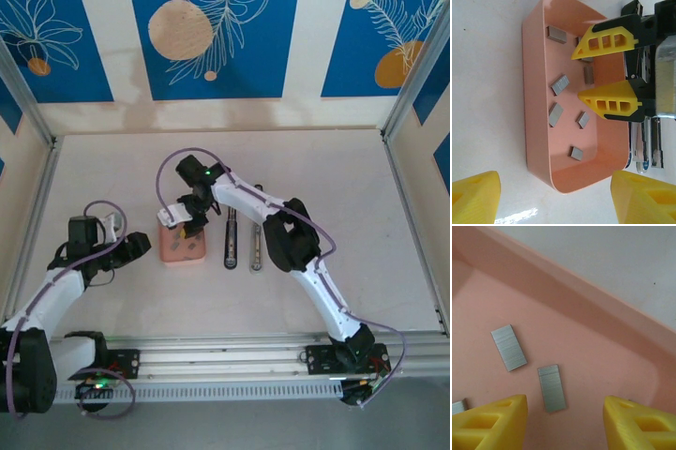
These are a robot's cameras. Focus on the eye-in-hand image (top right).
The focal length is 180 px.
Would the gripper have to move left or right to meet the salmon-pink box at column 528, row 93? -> Left
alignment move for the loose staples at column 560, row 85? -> Right: 0.006 m, up: 0.008 m
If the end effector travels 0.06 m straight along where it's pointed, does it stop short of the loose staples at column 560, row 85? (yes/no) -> Yes
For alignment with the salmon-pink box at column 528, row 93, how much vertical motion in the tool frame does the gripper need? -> Up: 0.013 m
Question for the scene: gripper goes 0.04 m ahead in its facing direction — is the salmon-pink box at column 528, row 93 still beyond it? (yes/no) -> Yes
